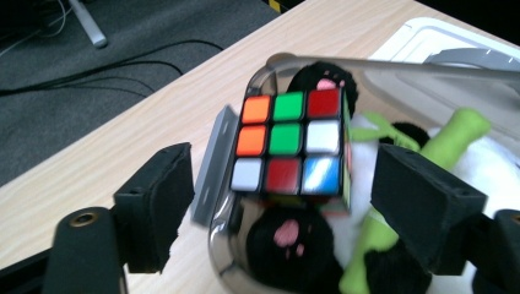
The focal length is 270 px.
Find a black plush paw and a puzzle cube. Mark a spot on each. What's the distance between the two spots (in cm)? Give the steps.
Black plush paw: pixel (288, 235), depth ≈ 12.9 cm
Puzzle cube: pixel (292, 142), depth ≈ 13.8 cm
Difference in the image plane ≈ 4.6 cm
Depth difference = 13.8 − 12.9 = 0.9 cm
Straight-line distance = √(difference in the image plane² + depth difference²) = √(4.6² + 0.9²) = 4.7 cm
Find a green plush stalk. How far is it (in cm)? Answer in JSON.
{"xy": [451, 141], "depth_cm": 14.2}
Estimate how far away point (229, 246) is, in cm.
13.3
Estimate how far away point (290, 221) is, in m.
0.13
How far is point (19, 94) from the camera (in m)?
1.28
